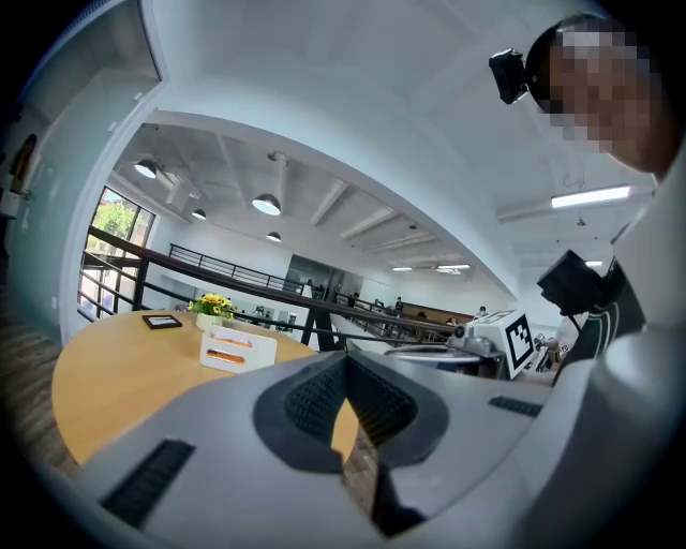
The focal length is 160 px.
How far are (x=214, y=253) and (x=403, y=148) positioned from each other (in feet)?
20.289

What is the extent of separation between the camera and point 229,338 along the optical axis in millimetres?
457

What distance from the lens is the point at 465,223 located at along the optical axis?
1.810 metres

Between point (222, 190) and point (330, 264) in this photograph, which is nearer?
point (222, 190)

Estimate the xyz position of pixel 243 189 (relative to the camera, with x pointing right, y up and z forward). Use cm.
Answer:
(-294.6, 252.2, 406.4)

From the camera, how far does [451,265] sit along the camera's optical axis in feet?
15.538

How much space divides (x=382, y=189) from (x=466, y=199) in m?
1.619

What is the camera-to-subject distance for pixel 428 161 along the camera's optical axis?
5.129 feet

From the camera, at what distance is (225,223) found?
15.983 ft

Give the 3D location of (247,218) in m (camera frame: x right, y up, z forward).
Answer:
(-3.436, 1.999, 5.156)

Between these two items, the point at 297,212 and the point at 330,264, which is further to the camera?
the point at 330,264

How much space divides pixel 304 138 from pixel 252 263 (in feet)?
17.278

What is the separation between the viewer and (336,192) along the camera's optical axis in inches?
147.83

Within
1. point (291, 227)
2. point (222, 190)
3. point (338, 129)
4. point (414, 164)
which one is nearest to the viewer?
point (338, 129)

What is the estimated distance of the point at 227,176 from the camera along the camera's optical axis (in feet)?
11.318

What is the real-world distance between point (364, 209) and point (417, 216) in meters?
3.132

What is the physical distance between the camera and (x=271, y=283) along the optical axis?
18.128 ft

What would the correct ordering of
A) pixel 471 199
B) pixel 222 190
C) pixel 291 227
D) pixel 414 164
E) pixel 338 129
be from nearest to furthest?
1. pixel 338 129
2. pixel 414 164
3. pixel 471 199
4. pixel 222 190
5. pixel 291 227

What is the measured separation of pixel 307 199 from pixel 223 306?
453.7cm

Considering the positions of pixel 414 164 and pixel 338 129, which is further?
pixel 414 164

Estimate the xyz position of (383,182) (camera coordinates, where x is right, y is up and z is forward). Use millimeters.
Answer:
(339, 765, 1233)

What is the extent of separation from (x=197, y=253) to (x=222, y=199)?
6.860 ft

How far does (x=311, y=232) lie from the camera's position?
6.042 m
